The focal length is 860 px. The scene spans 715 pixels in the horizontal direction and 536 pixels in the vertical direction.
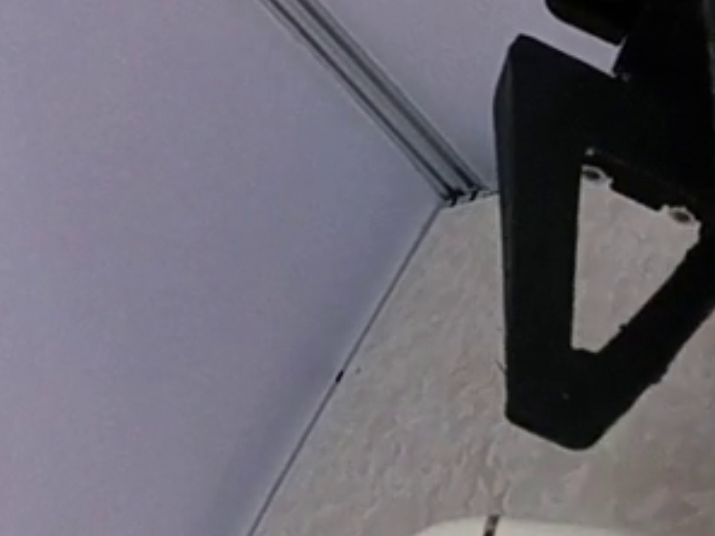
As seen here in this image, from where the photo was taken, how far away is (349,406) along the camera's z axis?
70.6 cm

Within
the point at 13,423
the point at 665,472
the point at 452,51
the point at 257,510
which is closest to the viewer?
the point at 665,472

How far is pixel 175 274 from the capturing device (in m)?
0.72

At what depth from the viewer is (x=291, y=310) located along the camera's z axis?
0.78 metres

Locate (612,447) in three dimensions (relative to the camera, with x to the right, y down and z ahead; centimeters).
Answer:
(13.9, 9.9, 44.7)

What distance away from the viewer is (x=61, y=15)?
2.265 ft

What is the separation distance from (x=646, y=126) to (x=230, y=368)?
2.046 feet

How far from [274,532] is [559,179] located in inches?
22.23

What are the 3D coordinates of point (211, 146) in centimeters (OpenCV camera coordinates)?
(-13.2, -10.9, 75.9)

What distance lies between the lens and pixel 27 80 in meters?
0.67

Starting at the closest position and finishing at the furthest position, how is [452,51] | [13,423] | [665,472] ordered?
[665,472] < [13,423] < [452,51]

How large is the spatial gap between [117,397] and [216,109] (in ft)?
0.89

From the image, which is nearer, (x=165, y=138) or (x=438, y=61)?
(x=165, y=138)

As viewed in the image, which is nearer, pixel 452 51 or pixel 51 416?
pixel 51 416

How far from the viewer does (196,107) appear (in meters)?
0.75

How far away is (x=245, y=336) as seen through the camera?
0.75m

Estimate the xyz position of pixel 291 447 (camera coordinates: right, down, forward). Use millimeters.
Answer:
(-62, 160, 756)

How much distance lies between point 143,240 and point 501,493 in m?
0.38

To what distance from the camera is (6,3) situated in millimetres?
662

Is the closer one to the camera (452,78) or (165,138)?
(165,138)

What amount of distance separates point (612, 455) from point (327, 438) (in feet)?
0.99

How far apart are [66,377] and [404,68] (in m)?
0.43

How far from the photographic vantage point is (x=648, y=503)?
1.319 ft
